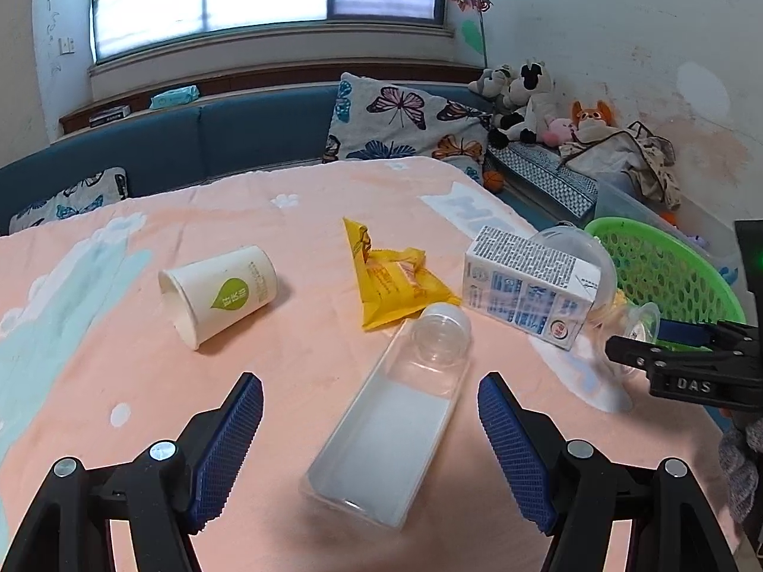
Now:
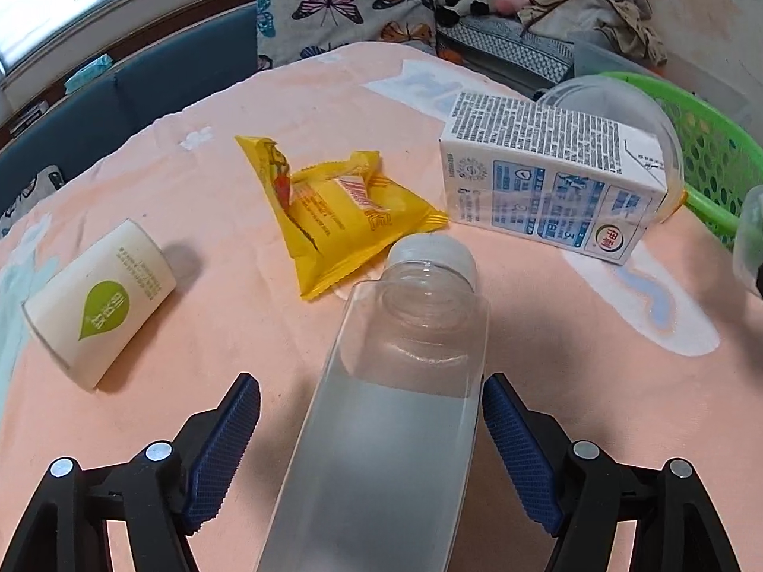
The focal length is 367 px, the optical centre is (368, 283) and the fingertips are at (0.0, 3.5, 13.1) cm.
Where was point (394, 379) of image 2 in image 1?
[411, 383]
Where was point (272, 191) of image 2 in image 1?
[361, 259]
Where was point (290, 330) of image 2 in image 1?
[349, 346]
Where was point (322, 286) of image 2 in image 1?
[377, 323]
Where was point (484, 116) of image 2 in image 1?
[494, 243]
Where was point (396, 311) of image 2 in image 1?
[420, 345]
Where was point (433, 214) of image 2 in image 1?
[452, 297]
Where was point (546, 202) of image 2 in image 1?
[521, 301]
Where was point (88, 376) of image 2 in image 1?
[203, 335]
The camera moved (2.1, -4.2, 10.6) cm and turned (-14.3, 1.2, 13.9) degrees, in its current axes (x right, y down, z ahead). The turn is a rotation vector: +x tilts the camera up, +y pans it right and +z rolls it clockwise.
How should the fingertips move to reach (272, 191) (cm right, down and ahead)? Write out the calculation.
In image 1: (361, 259)
Lens distortion: too large to triangulate
Depth by eye ≈ 16.8 cm
Right of the camera ≈ -4.6 cm
Down from the camera ≈ -4.4 cm
Offset = (right, down, depth) − fingertips = (-4.6, -4.4, 16.8) − (0.0, 3.5, 13.1) = (-4.6, -7.9, 3.7) cm
Between the fingers? no
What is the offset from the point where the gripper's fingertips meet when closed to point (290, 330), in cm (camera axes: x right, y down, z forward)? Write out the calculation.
In image 1: (349, 346)
Lens distortion: small
Corrected for the turn = (349, 346) rotated by (14.3, -1.2, -13.9) degrees = (346, 258)
Shift in y = 258 − 330 = -72 px
Pixels from centre = 258 − 283 = -25 px
Depth = (focal length × move down − pixels from centre × move ahead) ÷ shift = (367 × (-4.2) − (-25) × 10.6) ÷ (-72) = (-1541.4 − (-265)) ÷ (-72) = -1276.4 ÷ (-72) = 17.7 cm
Right of the camera = (x − centre x) × depth ÷ focal length = (290 − 368) × 17.7 ÷ 367 = -3.8 cm
Down from the camera = (y − centre y) × depth ÷ focal length = (330 − 283) × 17.7 ÷ 367 = 2.3 cm
Offset = (right, down, depth) − fingertips = (-3.8, 2.3, 17.7) − (0.0, 3.5, 13.1) = (-3.8, -1.2, 4.6) cm
Between the fingers? no
